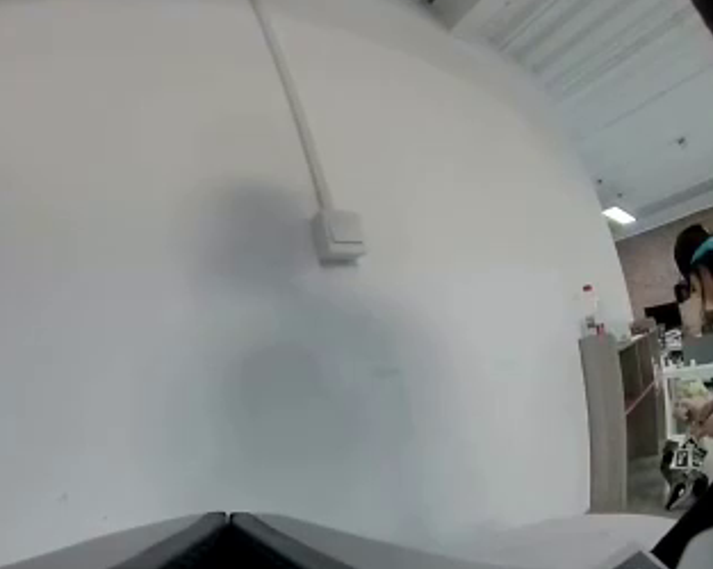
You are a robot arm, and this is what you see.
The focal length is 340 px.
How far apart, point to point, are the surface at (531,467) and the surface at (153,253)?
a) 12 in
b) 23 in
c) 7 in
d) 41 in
d)
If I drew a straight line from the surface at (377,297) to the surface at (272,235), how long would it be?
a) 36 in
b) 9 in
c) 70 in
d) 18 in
b)
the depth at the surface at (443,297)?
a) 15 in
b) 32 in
b)
